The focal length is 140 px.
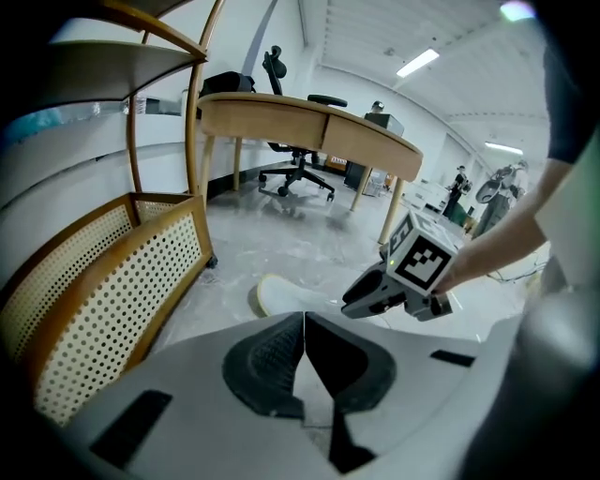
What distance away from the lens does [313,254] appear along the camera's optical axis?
0.47 metres

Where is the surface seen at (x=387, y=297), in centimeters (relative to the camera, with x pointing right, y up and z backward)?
(12.5, -8.4, -17.5)

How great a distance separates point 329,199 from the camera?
1071 mm

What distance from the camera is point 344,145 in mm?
388

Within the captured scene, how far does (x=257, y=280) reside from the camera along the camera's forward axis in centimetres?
33.4

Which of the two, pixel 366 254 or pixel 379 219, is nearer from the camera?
pixel 366 254

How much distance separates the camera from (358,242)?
2.002 ft

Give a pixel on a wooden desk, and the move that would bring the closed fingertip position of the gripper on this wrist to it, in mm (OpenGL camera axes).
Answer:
[309, 123], offset (20, 402, -244)

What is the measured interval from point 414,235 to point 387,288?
0.09 meters

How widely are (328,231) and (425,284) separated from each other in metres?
0.52

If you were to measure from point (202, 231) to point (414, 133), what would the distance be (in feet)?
14.42

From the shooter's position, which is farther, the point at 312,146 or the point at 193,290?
the point at 312,146

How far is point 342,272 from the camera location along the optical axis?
42.7 cm

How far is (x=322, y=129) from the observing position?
0.37 m

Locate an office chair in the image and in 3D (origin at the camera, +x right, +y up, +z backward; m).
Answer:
(300,170), at (-0.002, 0.549, -1.054)

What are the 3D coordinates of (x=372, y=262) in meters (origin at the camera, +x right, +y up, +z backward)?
(0.276, -0.088, -0.503)

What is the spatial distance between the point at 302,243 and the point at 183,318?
409 mm

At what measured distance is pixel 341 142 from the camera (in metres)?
0.38

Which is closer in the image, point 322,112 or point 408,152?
point 322,112
